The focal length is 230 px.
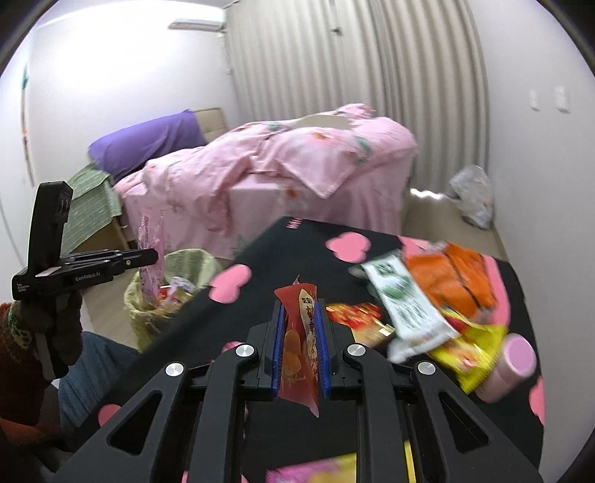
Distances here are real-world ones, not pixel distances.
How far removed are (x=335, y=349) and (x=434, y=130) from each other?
220.0 centimetres

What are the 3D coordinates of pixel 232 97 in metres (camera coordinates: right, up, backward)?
(-0.838, 1.931, -2.369)

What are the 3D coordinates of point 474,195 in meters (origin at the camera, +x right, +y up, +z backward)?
(1.265, 0.388, -1.264)

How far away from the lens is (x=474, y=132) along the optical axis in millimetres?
1364

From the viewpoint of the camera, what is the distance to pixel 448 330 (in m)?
0.201

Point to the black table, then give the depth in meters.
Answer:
[282,253], 0.406 meters

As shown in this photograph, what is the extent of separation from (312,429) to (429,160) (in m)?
2.195

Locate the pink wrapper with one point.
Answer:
(150, 238)

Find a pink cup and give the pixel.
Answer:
[509,364]

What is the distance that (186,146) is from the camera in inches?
74.69

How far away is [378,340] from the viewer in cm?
21.4

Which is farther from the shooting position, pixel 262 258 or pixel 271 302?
pixel 262 258

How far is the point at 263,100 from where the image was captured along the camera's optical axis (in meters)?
2.259

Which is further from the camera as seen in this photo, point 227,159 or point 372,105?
point 372,105

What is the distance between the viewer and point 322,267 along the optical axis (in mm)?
367

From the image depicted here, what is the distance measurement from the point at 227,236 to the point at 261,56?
2.485m

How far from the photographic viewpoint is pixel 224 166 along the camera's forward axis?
63.6cm

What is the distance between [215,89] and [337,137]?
2.606 m

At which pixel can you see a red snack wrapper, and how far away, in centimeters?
(299, 346), 10.9 centimeters

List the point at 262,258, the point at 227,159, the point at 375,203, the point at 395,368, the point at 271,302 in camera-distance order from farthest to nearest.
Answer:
the point at 227,159
the point at 375,203
the point at 262,258
the point at 271,302
the point at 395,368

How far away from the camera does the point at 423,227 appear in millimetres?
1412
